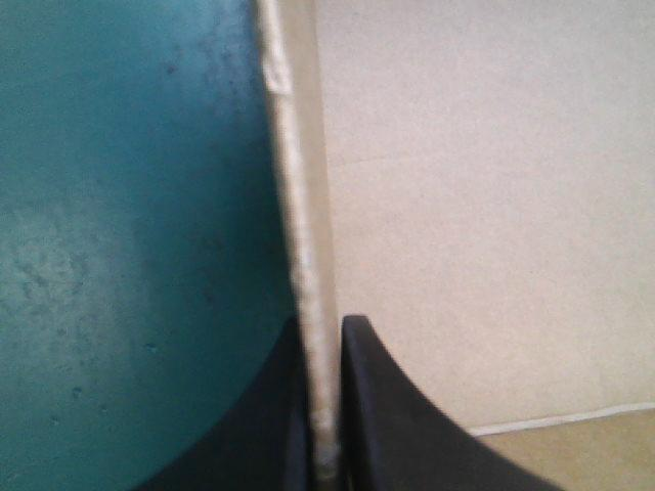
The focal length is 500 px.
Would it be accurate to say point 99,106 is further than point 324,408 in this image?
Yes

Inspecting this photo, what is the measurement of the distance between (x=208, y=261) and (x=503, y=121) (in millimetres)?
107

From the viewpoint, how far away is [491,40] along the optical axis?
0.521 ft

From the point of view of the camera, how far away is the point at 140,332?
0.571 ft

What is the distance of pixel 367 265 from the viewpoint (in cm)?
17.0

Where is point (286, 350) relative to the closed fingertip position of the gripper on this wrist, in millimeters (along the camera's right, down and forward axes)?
(-9, -6, -21)

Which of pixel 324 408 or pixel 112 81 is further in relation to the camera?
pixel 112 81

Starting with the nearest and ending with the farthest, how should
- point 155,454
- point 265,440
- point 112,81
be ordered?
point 265,440
point 112,81
point 155,454

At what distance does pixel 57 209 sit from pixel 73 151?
0.76 inches

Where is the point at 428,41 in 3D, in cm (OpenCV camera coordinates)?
(3.2, -5.5, 15.7)

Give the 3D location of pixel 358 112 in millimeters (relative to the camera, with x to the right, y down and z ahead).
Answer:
(11, -34, 160)

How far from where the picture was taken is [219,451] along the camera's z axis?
0.067 meters

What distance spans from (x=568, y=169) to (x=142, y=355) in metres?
0.157

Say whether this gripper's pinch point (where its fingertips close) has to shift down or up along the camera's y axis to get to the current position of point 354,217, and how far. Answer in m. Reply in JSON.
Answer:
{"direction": "up", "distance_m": 0.032}

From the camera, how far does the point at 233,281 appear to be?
17.3 cm

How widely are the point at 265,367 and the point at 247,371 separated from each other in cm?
9.4

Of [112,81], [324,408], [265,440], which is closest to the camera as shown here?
[265,440]

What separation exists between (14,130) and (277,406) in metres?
0.129

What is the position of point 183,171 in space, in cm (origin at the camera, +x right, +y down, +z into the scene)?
(-4.5, -1.6, 16.3)

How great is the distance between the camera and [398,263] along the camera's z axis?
171 mm

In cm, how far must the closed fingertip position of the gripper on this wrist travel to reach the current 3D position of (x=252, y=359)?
6.8

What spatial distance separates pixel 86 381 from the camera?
0.577 feet

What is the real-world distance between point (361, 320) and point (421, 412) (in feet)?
0.121

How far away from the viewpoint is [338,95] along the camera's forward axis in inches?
6.23

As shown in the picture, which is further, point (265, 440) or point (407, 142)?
point (407, 142)

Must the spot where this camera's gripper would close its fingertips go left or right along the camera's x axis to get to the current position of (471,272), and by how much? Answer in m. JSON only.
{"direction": "right", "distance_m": 0.049}

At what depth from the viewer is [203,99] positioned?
159 mm
